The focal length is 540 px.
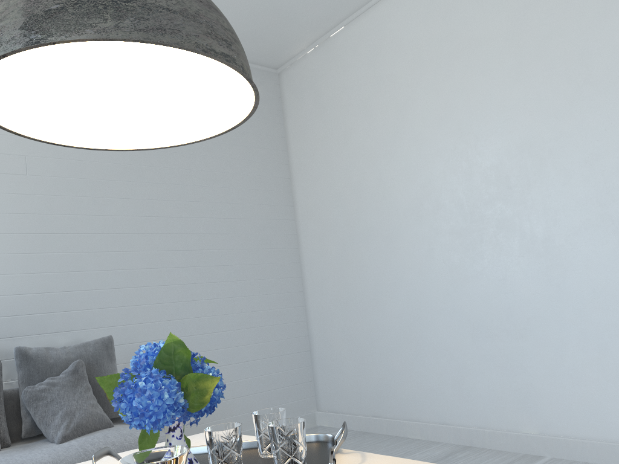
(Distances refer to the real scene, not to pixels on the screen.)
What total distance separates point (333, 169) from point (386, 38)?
1241 mm

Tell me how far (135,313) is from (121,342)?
0.83 ft

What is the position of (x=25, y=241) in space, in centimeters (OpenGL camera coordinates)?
(-207, 0, -392)

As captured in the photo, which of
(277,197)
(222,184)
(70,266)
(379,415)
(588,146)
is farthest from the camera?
(277,197)

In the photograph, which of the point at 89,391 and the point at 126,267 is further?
the point at 126,267

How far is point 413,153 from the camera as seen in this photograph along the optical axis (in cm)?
432

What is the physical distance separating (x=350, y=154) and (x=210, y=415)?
2.60 metres

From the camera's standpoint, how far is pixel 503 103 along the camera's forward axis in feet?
12.1

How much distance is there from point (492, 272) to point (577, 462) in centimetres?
128

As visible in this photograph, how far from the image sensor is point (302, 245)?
5433mm

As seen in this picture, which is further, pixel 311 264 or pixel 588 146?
pixel 311 264

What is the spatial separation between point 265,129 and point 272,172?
0.45 meters

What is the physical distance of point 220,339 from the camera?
476cm

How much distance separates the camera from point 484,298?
3820mm

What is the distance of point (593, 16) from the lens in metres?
3.23

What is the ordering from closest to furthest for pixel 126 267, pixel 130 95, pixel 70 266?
pixel 130 95
pixel 70 266
pixel 126 267

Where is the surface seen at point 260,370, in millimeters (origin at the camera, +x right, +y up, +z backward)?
(-456, -1187, -4956)

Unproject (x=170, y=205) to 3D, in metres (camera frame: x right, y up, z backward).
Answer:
(-1.22, 0.32, -4.68)

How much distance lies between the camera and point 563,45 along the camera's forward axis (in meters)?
3.37

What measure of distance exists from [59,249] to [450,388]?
3136 mm

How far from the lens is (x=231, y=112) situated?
1.39 m

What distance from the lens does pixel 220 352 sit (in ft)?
15.5

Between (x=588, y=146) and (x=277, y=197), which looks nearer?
(x=588, y=146)
